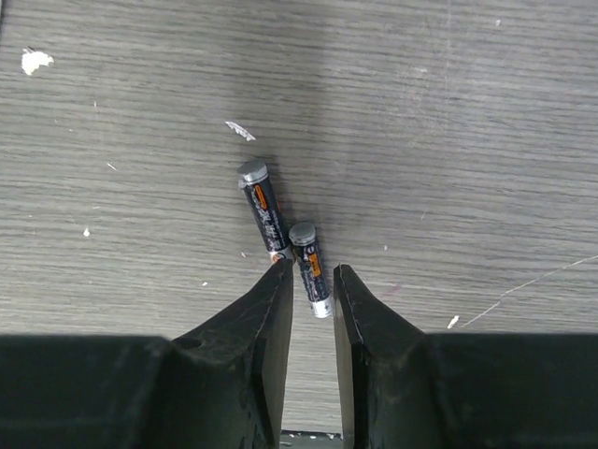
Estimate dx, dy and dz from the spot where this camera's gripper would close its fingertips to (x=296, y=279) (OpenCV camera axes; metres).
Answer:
(-0.006, 0.006, 0.020)

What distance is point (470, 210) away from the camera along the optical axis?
0.485 feet

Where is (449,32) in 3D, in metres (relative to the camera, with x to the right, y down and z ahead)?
(0.045, -0.056, 0.116)

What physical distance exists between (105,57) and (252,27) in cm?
4.6

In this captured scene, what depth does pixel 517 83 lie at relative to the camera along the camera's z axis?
12.3 cm

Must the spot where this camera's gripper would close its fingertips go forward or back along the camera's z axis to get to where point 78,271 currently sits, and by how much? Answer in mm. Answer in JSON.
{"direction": "forward", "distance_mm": 23}

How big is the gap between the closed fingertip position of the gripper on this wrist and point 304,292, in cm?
2.7

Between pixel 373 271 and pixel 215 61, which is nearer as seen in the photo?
pixel 215 61

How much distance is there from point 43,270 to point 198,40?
11.8 cm

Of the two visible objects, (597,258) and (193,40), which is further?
(597,258)

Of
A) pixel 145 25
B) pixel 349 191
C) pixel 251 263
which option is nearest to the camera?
pixel 145 25

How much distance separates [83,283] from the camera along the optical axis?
17.6 cm

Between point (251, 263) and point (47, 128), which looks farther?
point (251, 263)

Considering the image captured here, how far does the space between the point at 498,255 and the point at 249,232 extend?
0.100m

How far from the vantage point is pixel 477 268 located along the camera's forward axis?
16.3 cm

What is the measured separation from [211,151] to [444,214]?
8.8cm

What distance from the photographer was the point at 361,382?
6.1cm

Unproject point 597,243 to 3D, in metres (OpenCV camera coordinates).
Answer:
(0.119, 0.008, 0.153)

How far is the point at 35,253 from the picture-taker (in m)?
0.168

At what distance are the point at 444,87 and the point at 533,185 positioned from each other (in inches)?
2.02

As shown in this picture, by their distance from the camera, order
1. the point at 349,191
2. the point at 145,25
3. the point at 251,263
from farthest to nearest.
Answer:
the point at 251,263
the point at 349,191
the point at 145,25

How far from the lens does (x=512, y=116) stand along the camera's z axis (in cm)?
12.8

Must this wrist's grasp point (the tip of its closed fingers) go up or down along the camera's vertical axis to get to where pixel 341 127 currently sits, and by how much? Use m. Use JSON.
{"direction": "up", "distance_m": 0.049}

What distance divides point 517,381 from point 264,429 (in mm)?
63

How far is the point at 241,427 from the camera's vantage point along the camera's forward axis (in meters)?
0.064

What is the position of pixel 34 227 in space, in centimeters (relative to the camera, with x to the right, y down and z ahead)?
(-10.2, 0.1, 16.1)

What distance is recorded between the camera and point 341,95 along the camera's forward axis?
0.419 ft
